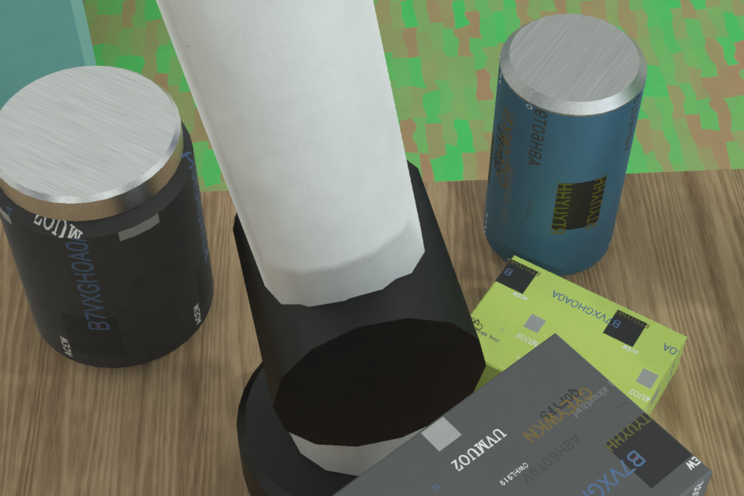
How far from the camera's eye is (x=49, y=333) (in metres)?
0.622

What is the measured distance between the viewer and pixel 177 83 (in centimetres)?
212.0

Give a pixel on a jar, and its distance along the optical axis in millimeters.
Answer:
[105, 215], 550 millimeters

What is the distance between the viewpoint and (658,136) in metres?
2.045

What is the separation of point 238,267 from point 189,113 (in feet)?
4.719

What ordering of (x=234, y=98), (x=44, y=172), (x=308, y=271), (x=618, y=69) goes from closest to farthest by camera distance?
1. (x=234, y=98)
2. (x=308, y=271)
3. (x=44, y=172)
4. (x=618, y=69)

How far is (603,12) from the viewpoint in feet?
7.312

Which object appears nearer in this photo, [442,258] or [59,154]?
[442,258]

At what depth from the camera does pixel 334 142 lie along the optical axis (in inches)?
15.78

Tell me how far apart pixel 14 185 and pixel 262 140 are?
189 millimetres

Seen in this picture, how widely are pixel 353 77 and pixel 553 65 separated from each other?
8.67 inches

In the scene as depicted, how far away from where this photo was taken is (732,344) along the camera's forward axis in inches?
25.28

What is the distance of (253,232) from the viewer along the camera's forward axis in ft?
1.460

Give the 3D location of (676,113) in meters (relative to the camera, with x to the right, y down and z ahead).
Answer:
(0.476, -0.210, 2.076)

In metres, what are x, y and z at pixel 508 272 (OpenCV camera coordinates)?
(0.065, 0.012, 0.636)

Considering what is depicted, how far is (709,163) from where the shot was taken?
2007 millimetres

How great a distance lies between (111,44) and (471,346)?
5.908 ft
